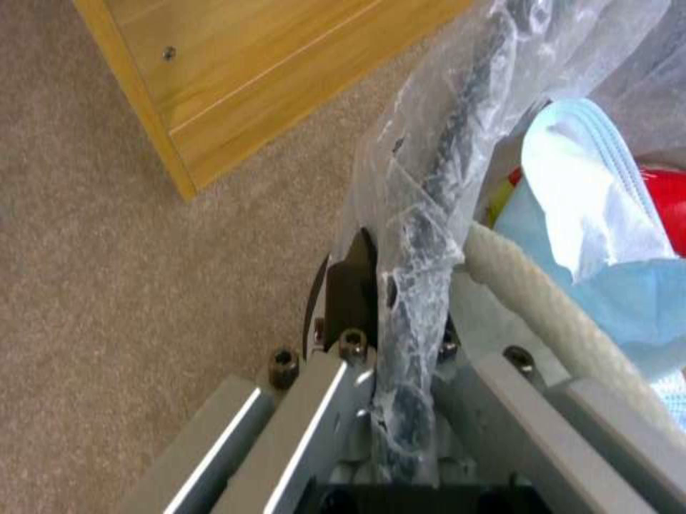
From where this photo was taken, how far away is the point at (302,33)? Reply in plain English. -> Its depth is about 36.4 cm.
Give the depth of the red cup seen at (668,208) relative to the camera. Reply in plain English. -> The camera is 14.8 cm from the red cup seen at (668,208).
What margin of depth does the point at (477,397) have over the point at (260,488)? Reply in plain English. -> 2.5 cm more distance.
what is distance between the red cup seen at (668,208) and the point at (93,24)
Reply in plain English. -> Somewhere around 32.9 cm.
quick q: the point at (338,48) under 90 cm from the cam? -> Yes.
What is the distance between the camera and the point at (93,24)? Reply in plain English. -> It's about 22.7 cm away.
